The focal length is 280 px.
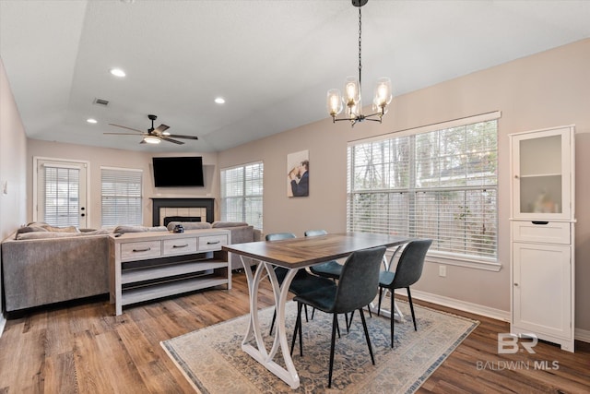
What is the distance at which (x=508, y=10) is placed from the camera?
230 cm

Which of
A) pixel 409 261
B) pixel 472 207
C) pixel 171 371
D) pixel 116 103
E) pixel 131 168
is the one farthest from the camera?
pixel 131 168

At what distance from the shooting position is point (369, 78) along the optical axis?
11.5 ft

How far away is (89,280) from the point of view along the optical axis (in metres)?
3.28

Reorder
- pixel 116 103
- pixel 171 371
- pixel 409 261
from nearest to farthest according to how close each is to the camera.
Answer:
pixel 171 371 < pixel 409 261 < pixel 116 103

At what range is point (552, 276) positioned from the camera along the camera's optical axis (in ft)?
7.61

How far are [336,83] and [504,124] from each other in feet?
6.27

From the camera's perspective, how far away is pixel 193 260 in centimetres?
402

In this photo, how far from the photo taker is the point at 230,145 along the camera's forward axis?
6.80 metres

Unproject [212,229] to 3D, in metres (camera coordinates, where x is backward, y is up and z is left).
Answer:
(-4.09, -0.47, 1.19)

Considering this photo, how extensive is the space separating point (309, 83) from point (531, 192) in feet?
8.79

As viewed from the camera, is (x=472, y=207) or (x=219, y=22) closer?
(x=219, y=22)

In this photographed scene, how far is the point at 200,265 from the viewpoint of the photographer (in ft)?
12.4

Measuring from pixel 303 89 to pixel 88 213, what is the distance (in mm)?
5933

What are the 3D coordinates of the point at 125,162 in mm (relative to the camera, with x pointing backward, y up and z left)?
(-7121, 858, 4253)

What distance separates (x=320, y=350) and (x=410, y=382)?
27.5 inches

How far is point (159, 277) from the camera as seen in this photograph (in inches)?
132

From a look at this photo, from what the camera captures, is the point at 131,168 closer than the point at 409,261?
No

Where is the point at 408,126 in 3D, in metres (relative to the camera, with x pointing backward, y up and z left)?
(-3.56, 0.88, -1.43)

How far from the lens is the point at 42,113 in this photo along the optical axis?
14.7ft

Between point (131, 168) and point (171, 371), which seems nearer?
point (171, 371)

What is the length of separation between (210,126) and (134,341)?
4362mm

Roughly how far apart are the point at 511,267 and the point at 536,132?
1186 mm
